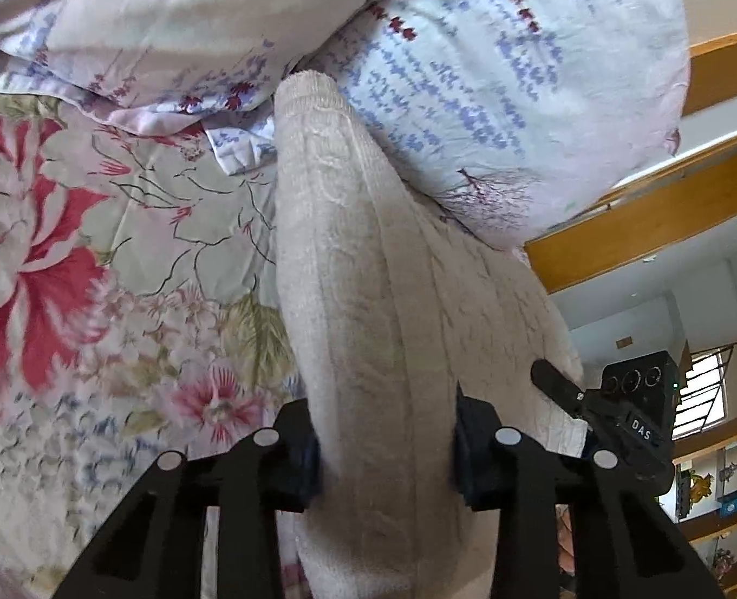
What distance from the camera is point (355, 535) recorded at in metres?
0.074

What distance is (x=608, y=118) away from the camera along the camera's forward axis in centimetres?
21.2

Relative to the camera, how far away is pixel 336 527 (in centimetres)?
7.5

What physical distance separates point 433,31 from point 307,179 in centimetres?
14.4

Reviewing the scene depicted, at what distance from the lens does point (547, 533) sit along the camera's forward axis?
45mm

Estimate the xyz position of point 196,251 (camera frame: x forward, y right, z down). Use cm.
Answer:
(12.5, -7.2, -2.0)

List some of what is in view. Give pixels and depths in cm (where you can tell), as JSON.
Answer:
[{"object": "wooden headboard", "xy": [660, 221], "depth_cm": 109.0}, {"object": "flowered bedspread", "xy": [66, 265]}, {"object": "beige cable-knit garment", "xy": [357, 286]}]

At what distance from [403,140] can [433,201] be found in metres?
0.118

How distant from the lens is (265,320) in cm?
14.1

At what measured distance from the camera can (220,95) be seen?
5.13 inches

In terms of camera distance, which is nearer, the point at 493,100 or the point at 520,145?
the point at 493,100

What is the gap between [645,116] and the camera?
0.701 ft

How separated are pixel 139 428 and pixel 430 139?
0.790ft

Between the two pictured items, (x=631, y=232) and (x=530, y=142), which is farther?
(x=631, y=232)

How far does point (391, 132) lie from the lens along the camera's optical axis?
0.206 m

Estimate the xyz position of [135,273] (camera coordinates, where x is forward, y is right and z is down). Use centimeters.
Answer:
(10.1, -8.7, -0.9)

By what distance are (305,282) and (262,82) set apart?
0.122m

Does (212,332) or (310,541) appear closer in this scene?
(310,541)
